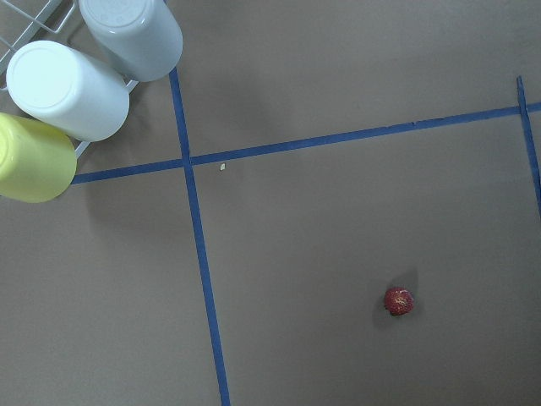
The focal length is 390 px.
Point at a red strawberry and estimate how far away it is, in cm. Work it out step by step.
Position in the image: (399, 299)
Edges: (384, 301), (412, 301)
Size in the image = 412 − 384 = 28 px
Actual size ≈ 2.9 cm
Distance from the camera = focal length × actual size / size in the image = 390 × 2.9 / 28 = 40.4 cm
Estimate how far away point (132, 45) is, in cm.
31.1
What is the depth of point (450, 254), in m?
0.452
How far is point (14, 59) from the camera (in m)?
0.286
